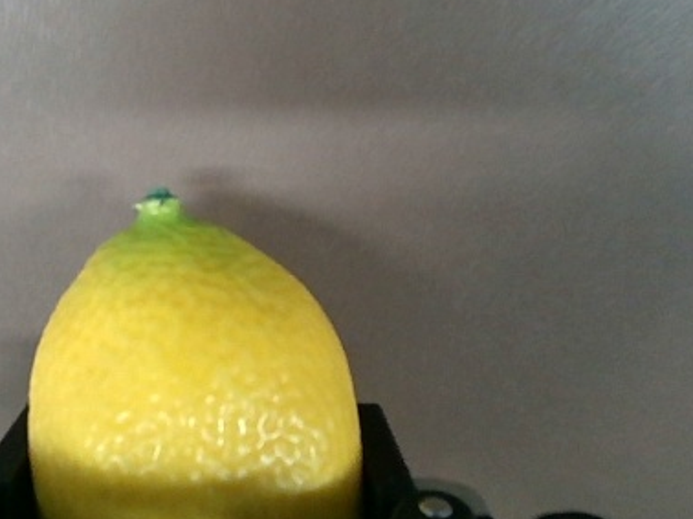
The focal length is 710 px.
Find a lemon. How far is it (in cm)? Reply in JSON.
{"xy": [195, 428], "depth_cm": 11.1}
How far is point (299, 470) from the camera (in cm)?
11.5
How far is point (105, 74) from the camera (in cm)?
15.7
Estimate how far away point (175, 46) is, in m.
0.16
